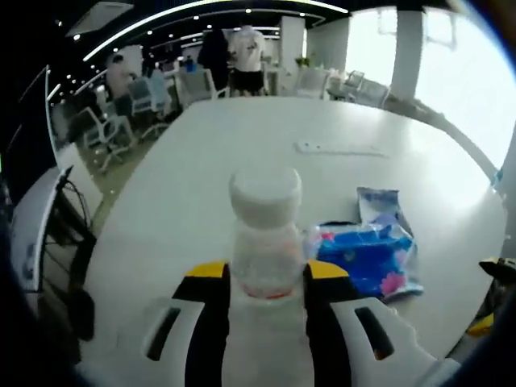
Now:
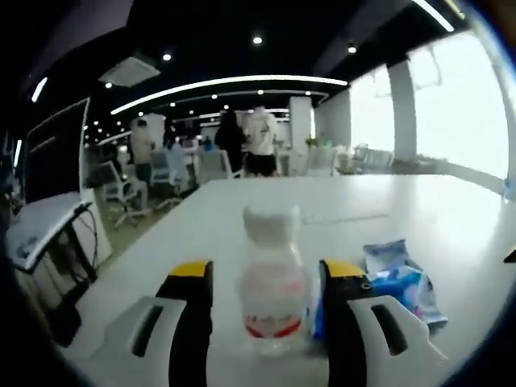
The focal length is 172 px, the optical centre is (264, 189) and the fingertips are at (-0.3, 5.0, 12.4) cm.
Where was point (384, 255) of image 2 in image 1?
[377, 202]
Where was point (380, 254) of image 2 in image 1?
[374, 200]
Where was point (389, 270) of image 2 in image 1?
[381, 223]
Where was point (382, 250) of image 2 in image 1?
[375, 196]
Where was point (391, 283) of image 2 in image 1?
[382, 242]
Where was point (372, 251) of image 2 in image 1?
[365, 196]
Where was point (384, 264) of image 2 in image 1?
[377, 212]
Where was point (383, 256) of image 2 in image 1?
[376, 204]
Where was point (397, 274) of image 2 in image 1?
[389, 231]
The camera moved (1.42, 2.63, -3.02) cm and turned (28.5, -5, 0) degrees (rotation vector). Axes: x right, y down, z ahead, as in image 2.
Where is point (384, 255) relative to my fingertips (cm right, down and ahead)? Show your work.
Same point in image 1: (377, 202)
Lens distortion: too large to triangulate
Estimated depth: about 24.5 cm
Right of the camera: about 22.4 cm
Down from the camera: about 12.4 cm
Offset = (right, down, depth) - fingertips = (22.4, 12.4, 24.5) - (-0.3, 5.0, 12.4) = (22.7, 7.4, 12.1) cm
If I closed now, would that point be between the fingertips? no
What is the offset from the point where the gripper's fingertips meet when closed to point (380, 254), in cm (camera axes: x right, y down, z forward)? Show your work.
Same point in image 1: (374, 200)
Lens distortion: too large to triangulate
Estimated depth: about 24.9 cm
Right of the camera: about 21.8 cm
Down from the camera: about 12.2 cm
Offset = (right, down, depth) - fingertips = (21.8, 12.2, 24.9) - (-0.3, 5.0, 12.4) = (22.1, 7.2, 12.5) cm
If I closed now, would that point be between the fingertips? no
